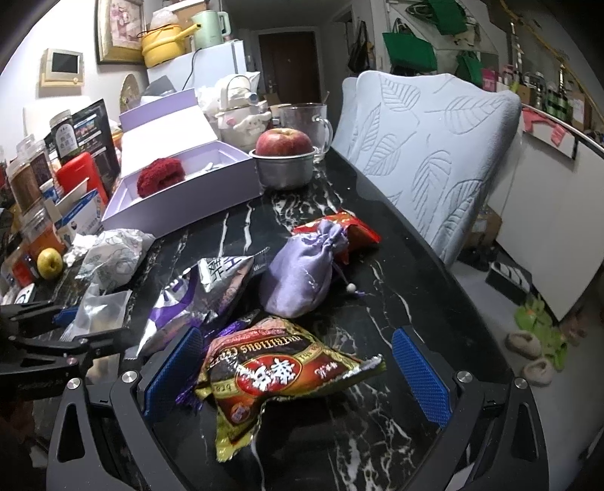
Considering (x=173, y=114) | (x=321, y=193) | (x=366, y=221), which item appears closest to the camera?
(x=366, y=221)

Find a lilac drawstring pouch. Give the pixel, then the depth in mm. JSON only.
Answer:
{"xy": [302, 276], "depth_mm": 141}

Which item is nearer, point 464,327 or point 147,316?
point 464,327

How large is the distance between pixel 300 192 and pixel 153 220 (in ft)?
0.667

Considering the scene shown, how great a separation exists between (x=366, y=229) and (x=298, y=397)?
162 mm

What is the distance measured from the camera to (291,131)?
0.947 ft

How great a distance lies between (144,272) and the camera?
0.220m

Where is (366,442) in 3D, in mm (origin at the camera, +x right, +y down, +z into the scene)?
(39, 103, 95)

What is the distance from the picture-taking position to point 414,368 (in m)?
0.083

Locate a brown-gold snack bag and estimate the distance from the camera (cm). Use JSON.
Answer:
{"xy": [272, 374], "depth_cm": 8.3}

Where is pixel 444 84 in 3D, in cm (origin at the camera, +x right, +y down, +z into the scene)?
(29.9, -35.2, 29.9)

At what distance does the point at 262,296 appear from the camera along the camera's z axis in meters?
0.157

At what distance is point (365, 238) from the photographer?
8.03 inches

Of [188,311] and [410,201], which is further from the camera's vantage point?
[410,201]

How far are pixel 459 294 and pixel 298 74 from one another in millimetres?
4022

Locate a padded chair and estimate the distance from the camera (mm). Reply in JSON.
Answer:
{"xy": [434, 159], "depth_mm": 324}

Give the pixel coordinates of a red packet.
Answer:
(351, 230)

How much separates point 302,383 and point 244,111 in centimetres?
49.9

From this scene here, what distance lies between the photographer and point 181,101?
47.2 cm

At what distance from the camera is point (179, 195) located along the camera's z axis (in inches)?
10.14

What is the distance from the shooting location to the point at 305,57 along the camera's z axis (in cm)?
268.5
